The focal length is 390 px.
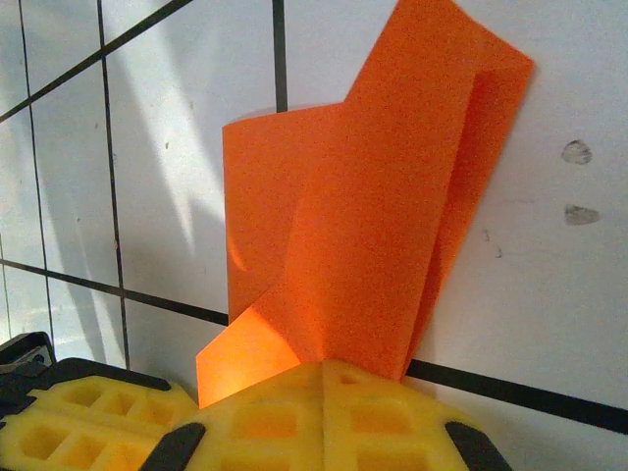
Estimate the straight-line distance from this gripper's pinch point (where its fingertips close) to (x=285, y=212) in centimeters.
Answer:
4.2

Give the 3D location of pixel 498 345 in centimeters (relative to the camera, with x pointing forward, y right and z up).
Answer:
(7.0, 3.4, -1.9)

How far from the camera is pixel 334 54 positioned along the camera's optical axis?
0.086m

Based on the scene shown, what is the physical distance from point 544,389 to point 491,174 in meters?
0.038

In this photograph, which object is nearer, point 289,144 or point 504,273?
point 504,273

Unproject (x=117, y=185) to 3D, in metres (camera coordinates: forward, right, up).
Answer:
(0.160, -0.081, 0.022)

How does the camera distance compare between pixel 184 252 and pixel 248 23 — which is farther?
pixel 184 252

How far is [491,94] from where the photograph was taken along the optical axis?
0.211 ft

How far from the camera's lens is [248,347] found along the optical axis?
11.3 cm

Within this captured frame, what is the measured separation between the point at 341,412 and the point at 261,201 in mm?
56

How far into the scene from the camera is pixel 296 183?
0.092 m

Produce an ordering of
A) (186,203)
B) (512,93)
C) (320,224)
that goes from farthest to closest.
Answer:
1. (186,203)
2. (320,224)
3. (512,93)

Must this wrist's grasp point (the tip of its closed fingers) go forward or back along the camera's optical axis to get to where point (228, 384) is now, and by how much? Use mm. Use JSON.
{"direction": "forward", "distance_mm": 29}

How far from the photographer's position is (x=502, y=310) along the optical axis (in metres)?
0.069

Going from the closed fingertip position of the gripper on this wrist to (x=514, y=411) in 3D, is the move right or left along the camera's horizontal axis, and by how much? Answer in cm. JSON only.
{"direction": "right", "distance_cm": 3.4}

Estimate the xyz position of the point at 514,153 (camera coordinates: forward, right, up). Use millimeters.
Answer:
(65, 34, 15)

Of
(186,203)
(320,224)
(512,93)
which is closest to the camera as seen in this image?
(512,93)

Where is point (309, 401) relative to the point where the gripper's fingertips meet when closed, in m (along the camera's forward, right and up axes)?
(-0.022, -0.003, 0.005)

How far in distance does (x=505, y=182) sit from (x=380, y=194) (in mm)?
22

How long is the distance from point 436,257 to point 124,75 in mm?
139

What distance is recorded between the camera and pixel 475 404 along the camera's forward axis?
0.073 meters

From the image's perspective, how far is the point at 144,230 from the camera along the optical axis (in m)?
0.148

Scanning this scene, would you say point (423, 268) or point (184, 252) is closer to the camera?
point (423, 268)

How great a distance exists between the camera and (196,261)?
0.128 meters

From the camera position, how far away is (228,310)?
11.9cm

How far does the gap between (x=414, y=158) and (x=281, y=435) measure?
0.057 m

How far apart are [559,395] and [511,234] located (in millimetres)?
28
